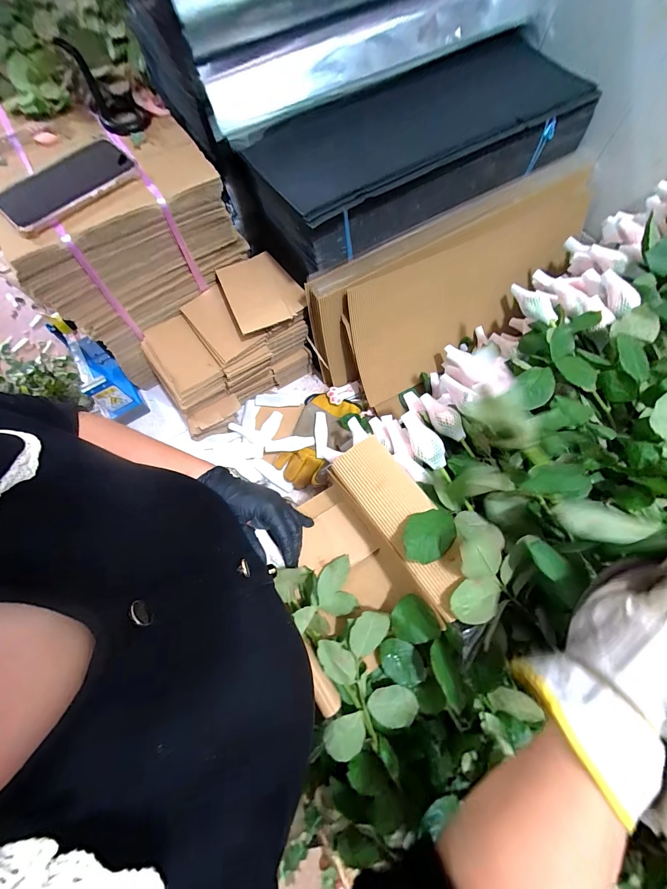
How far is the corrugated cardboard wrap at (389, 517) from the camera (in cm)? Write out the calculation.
Edges: (335, 458), (453, 618)
True size ≈ 22.3 cm
Apparent size = sqrt((453 - 335)^2 + (618 - 458)^2) = 199 px
Focal length ≈ 320 px
Distance from the camera = focal length * true size / apparent size = 320 * 22.3 / 199 = 35.9 cm
